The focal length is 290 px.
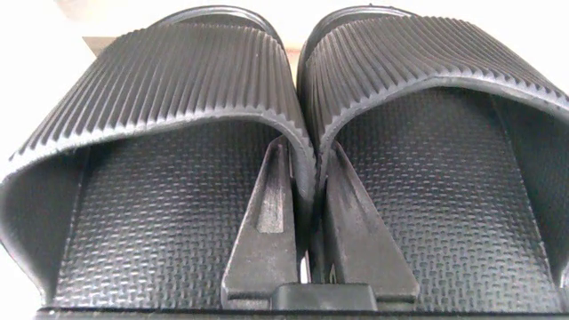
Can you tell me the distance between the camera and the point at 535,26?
415 mm

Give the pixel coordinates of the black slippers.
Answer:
(178,133)

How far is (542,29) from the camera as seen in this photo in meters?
0.42

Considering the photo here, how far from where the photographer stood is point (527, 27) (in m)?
0.41
